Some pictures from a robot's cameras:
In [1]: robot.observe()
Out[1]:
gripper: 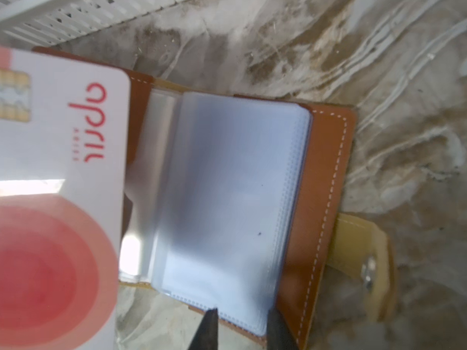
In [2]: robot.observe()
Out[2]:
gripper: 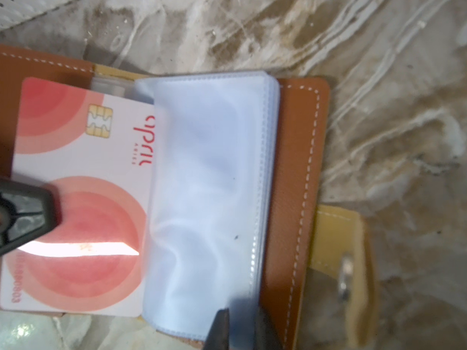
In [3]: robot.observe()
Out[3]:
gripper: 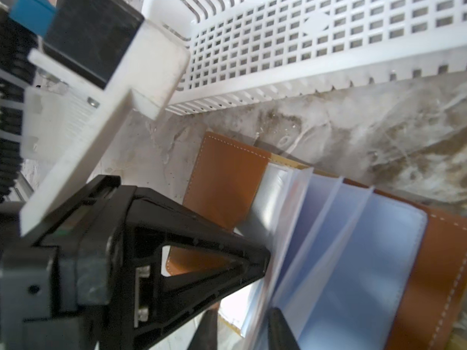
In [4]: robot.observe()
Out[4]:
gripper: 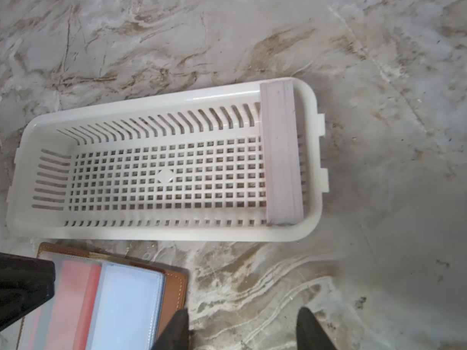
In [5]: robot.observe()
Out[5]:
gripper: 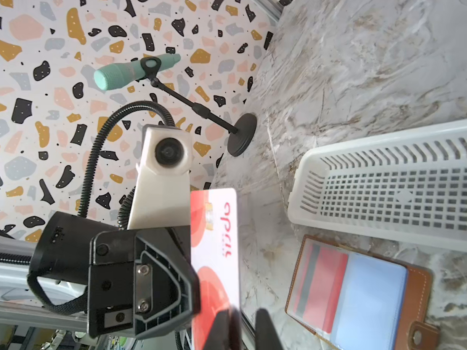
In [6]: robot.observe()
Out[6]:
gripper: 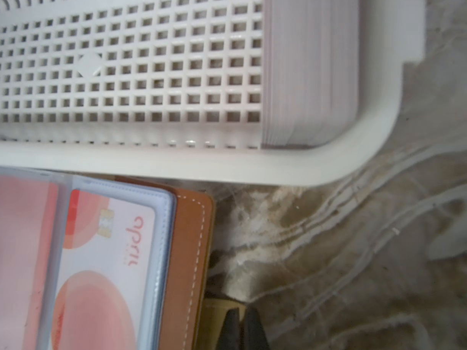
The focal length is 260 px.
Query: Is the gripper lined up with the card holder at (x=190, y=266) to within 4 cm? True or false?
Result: true
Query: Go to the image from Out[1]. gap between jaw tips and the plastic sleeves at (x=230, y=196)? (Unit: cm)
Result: Approximately 4.9 cm.
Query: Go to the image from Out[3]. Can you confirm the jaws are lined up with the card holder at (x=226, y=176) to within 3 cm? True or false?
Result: true
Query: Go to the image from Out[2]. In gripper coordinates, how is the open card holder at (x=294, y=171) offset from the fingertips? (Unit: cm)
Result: 2.0 cm right, 4.8 cm up and 2.0 cm forward to reach the open card holder at (x=294, y=171).
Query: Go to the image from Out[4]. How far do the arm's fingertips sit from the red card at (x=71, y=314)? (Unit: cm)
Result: Estimated at 20.9 cm.
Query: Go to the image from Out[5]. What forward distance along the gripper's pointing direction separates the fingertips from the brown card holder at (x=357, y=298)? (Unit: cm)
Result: Approximately 12.7 cm.
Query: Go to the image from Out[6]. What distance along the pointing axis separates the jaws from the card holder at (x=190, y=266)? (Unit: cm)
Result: Roughly 1.3 cm.
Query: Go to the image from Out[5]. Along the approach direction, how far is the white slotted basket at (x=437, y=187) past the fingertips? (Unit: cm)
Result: 16.0 cm.
